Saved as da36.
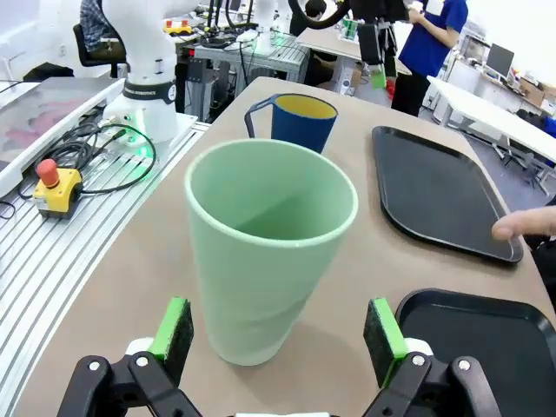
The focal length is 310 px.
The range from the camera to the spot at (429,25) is 1.372 meters.
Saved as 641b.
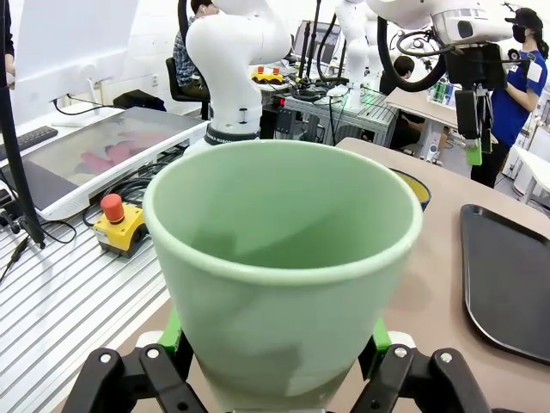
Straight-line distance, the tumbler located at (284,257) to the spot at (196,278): 0.076 meters.
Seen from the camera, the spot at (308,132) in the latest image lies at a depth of 2.007 meters.
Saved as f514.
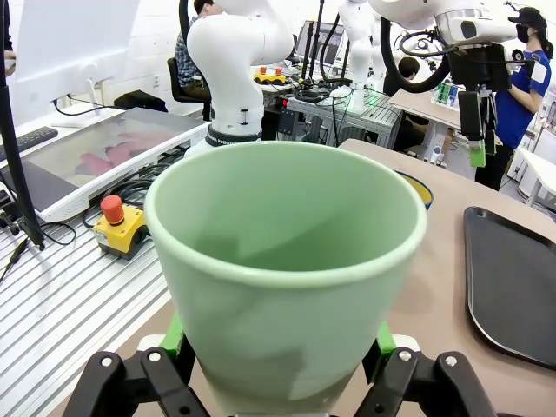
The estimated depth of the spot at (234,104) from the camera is 0.600 meters.
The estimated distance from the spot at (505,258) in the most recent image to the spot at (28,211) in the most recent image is 0.783 meters.
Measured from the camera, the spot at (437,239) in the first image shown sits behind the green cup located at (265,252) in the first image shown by 0.269 meters.
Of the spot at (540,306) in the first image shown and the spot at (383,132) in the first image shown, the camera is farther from the spot at (383,132) in the first image shown.
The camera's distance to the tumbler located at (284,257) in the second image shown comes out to 0.137 meters.
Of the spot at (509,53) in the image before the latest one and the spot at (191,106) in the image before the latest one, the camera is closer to the spot at (509,53) in the image before the latest one.
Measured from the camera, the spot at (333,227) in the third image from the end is 0.179 meters away.
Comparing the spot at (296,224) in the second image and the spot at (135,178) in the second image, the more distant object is the spot at (135,178) in the second image.
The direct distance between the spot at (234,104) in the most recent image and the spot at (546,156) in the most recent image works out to 3.656 meters.
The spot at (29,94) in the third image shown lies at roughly 0.671 meters from the camera.
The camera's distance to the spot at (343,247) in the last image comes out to 0.122 meters.
